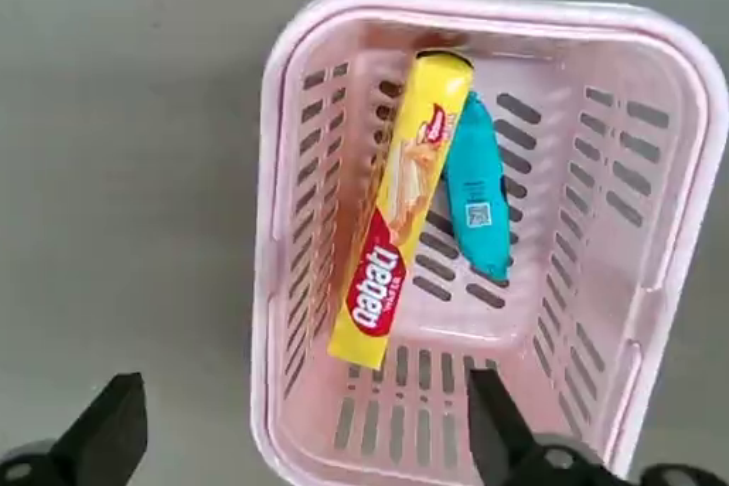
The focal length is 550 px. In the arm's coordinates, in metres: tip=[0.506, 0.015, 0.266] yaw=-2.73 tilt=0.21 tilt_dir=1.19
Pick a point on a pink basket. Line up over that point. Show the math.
Pink basket: pixel (609, 101)
Going straight down, the gripper lands at: (372, 199)
Offset right in the image ≈ 0.133 m
Offset up in the image ≈ 0.055 m
Image right, in the arm's axes = (cos(yaw), sin(yaw)) = (cos(-2.73), sin(-2.73)) = (-0.916, -0.400)
Image up, in the arm's axes = (-sin(yaw), cos(yaw)) = (0.400, -0.916)
Move = offset right × image right + offset up × image up = 0.133 × (-0.916, -0.400) + 0.055 × (0.400, -0.916) = (-0.100, -0.104) m
Goal = tip + move = (0.506, 0.015) + (-0.100, -0.104) = (0.406, -0.089) m
Length of the move = √((-0.100)² + (-0.104)²) = 0.144 m
Lined up before moving (within 0.02 m)? 0.144 ≥ 0.02, so no
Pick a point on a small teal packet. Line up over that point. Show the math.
Small teal packet: pixel (479, 211)
Going straight down, the gripper lands at: (372, 199)
Offset right in the image ≈ 0.065 m
Offset up in the image ≈ -0.019 m
Image right, in the arm's axes = (cos(yaw), sin(yaw)) = (cos(-2.73), sin(-2.73)) = (-0.916, -0.400)
Image up, in the arm's axes = (-sin(yaw), cos(yaw)) = (0.400, -0.916)
Move = offset right × image right + offset up × image up = 0.065 × (-0.916, -0.400) + (-0.019) × (0.400, -0.916) = (-0.067, -0.009) m
Goal = tip + move = (0.506, 0.015) + (-0.067, -0.009) = (0.439, 0.006) m
Length of the move = √((-0.067)² + (-0.009)²) = 0.068 m
Lined up before moving (within 0.02 m)? 0.068 ≥ 0.02, so no
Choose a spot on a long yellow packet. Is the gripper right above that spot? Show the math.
Long yellow packet: pixel (439, 81)
Going straight down, the gripper lands at: (372, 199)
Offset right in the image ≈ 0.037 m
Offset up in the image ≈ 0.069 m
Image right, in the arm's axes = (cos(yaw), sin(yaw)) = (cos(-2.73), sin(-2.73)) = (-0.916, -0.400)
Image up, in the arm's axes = (-sin(yaw), cos(yaw)) = (0.400, -0.916)
Move = offset right × image right + offset up × image up = 0.037 × (-0.916, -0.400) + 0.069 × (0.400, -0.916) = (-0.006, -0.078) m
Goal = tip + move = (0.506, 0.015) + (-0.006, -0.078) = (0.500, -0.063) m
Length of the move = √((-0.006)² + (-0.078)²) = 0.078 m
Lined up (within 0.02 m)? 0.078 ≥ 0.02, so no
